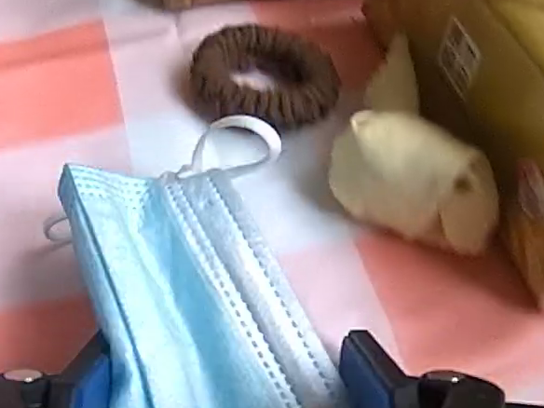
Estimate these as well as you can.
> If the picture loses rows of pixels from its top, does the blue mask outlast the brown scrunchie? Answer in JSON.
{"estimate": "yes"}
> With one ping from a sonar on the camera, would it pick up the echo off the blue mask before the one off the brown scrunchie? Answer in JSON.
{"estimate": "yes"}
